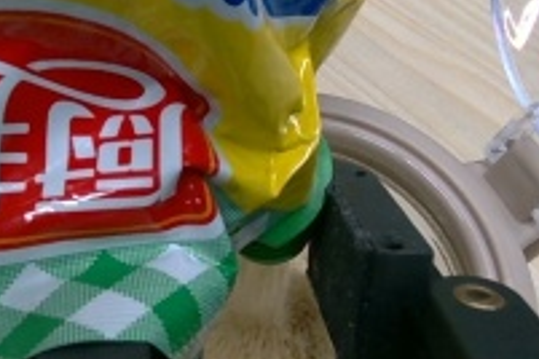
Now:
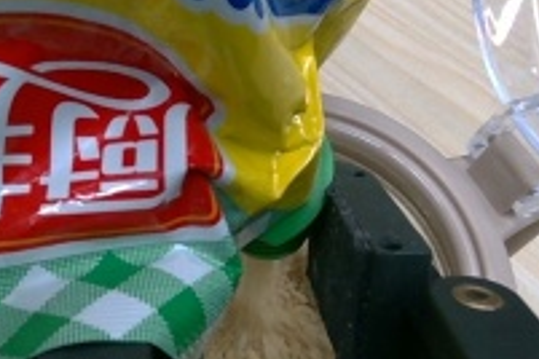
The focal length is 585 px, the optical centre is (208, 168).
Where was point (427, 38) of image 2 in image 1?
[441, 38]
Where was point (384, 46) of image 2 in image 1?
[396, 46]
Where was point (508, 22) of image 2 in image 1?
[528, 24]
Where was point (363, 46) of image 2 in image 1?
[374, 46]
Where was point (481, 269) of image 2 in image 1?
[498, 275]
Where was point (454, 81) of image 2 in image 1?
[468, 82]
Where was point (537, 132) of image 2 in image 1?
out of view
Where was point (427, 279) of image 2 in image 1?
on the gripper
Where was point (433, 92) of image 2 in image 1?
[446, 93]
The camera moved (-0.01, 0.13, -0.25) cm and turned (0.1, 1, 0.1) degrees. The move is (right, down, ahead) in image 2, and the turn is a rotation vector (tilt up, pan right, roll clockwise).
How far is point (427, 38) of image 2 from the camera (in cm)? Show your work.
Same point in image 1: (441, 38)
Lens distortion: small
Without the rotation = (441, 38) rotated by (-0.1, -1, -0.1) degrees = (429, 40)
Shift in x = 429 − 427 = 2 px, too small to triangulate
Depth by eye ≈ 26.6 cm
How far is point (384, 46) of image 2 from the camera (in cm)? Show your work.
Same point in image 1: (396, 46)
Lens distortion: small
Without the rotation = (396, 46) rotated by (-0.1, -1, -0.1) degrees = (385, 47)
Shift in x = 385 − 384 = 1 px, too small to triangulate
Depth by eye ≈ 26.2 cm
